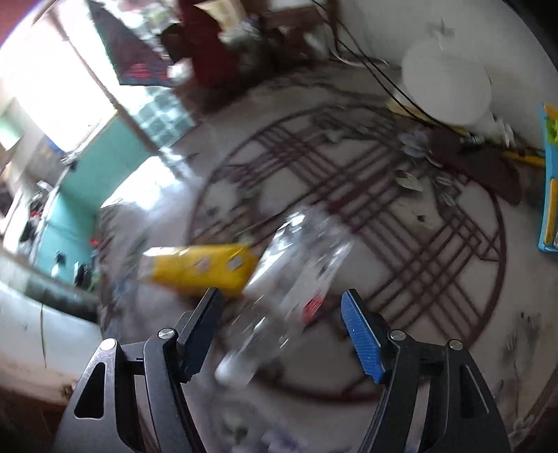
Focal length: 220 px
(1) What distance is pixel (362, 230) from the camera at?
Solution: 0.220 meters
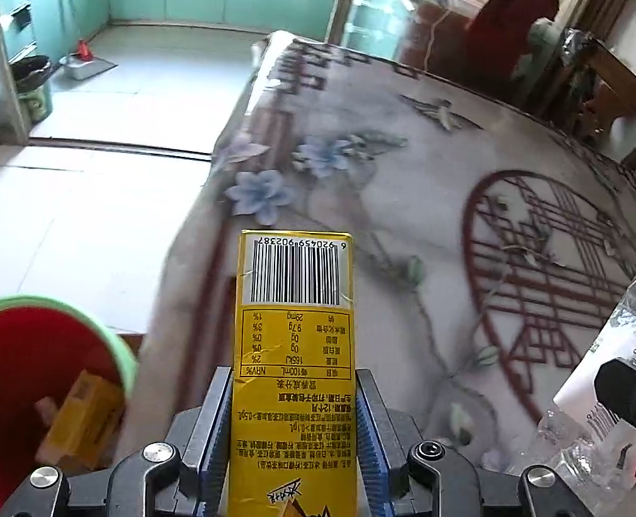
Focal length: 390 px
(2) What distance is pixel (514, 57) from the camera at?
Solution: 0.959 meters
